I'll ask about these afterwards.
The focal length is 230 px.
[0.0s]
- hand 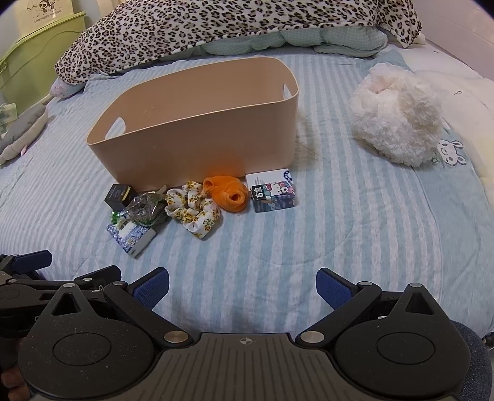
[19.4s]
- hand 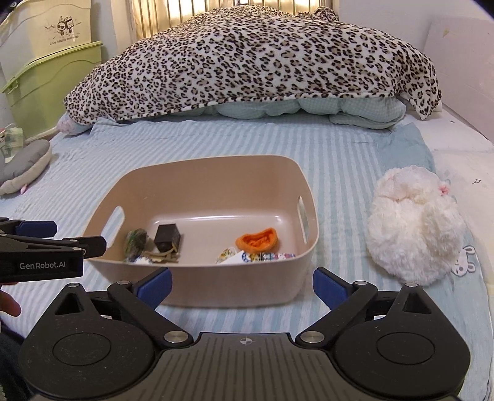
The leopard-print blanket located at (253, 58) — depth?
around 56.6 centimeters
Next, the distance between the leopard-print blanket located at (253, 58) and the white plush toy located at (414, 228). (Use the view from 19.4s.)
around 61.1 centimeters
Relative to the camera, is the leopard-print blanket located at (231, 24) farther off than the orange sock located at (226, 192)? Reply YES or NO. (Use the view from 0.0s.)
YES
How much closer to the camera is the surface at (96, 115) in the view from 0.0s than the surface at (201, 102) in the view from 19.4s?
16.5 centimeters
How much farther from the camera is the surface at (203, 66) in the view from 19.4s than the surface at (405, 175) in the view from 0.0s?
32.7 centimeters
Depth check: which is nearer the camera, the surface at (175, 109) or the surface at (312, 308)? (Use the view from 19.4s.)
the surface at (312, 308)
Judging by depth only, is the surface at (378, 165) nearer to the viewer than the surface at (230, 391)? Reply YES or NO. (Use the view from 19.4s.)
NO
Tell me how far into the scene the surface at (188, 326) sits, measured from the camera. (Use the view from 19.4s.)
around 26.4 centimeters
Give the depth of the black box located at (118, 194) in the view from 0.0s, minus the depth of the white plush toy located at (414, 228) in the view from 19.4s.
3.8 centimeters
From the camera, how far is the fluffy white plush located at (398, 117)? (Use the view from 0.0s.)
around 25.2 centimeters
